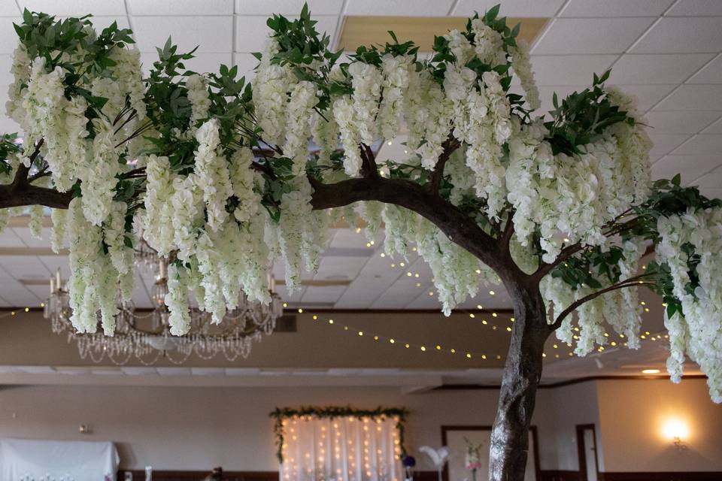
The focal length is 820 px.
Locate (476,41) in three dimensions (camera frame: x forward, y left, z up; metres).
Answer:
(2.96, -0.42, 0.72)

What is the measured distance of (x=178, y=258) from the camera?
283cm

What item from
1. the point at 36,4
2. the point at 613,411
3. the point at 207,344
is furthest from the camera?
the point at 613,411

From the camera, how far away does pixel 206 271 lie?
2.75 metres

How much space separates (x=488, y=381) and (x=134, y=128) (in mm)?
12778

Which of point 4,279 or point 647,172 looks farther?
point 4,279

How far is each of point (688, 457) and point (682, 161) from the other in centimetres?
911

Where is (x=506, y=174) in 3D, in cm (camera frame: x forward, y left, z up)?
(299, -53, 24)

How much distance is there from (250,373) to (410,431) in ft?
12.6

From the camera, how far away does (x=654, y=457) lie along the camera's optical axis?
14117 mm

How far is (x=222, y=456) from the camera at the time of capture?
50.3ft

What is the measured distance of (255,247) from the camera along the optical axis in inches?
112

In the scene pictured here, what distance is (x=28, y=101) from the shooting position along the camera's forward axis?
8.37ft

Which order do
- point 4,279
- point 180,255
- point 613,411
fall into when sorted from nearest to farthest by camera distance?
point 180,255, point 4,279, point 613,411

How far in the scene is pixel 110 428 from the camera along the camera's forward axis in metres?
15.4

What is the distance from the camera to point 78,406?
15.4 metres

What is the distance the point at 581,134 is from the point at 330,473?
13.2 metres

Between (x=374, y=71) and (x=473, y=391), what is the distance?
14076 mm

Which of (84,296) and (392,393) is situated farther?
(392,393)

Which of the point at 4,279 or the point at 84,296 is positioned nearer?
the point at 84,296

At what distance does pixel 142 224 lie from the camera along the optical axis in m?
2.92

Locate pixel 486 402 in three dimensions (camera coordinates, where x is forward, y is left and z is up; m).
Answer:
(16.16, -2.47, -3.17)

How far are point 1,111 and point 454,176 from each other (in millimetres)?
3414
